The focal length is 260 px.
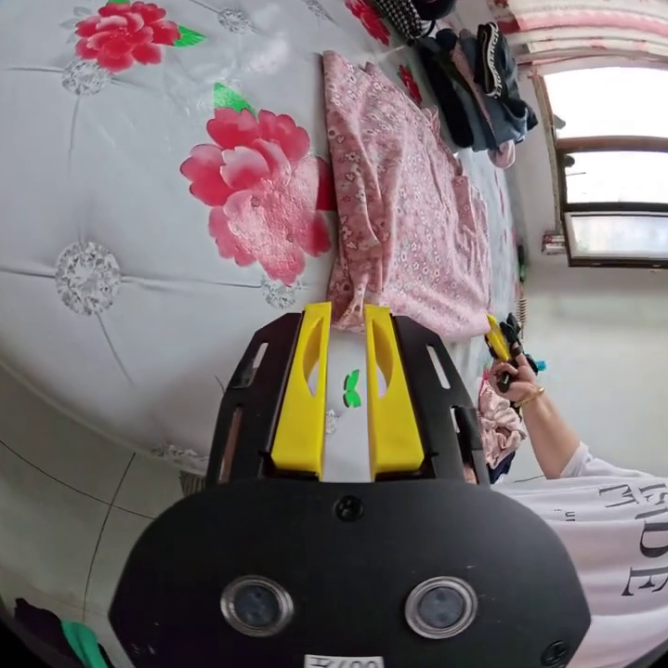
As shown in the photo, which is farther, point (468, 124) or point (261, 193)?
point (468, 124)

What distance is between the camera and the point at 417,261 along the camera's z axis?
0.30 metres

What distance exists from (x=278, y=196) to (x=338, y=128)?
0.10 m

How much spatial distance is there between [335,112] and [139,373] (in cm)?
26.4

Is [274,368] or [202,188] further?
[202,188]

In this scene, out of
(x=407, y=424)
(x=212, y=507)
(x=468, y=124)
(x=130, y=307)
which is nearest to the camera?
(x=212, y=507)

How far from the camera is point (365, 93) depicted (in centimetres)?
21.4

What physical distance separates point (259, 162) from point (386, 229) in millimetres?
124

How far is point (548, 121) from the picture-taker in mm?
967

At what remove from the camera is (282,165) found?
0.17 meters

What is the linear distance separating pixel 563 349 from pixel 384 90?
7.348 ft

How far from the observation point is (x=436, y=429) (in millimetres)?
70

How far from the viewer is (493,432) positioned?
0.85m

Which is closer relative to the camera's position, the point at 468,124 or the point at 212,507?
the point at 212,507

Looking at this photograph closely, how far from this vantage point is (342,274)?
21.9 cm

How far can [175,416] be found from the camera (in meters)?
0.14

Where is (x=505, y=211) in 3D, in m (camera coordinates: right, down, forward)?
(1.013, -0.709, 1.220)

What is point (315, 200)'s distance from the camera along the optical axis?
20.2cm

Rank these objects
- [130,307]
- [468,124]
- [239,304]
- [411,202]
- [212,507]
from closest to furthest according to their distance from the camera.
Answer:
[212,507]
[130,307]
[239,304]
[411,202]
[468,124]

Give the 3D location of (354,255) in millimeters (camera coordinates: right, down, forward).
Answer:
(17, -68, 217)

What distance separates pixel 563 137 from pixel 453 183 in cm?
190.3

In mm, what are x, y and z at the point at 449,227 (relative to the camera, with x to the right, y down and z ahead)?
(187, -172, 375)

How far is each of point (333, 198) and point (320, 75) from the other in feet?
0.47
